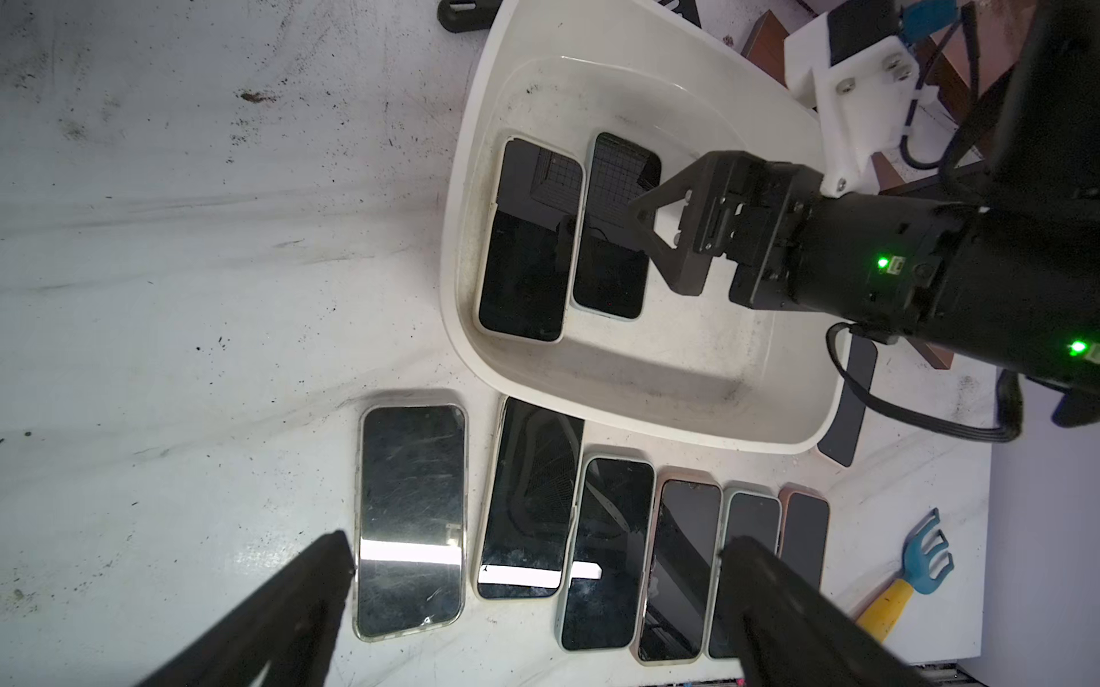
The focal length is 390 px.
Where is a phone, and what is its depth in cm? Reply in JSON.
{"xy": [529, 509], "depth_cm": 30.5}
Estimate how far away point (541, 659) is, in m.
0.313
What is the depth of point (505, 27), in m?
0.237
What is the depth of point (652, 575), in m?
0.344
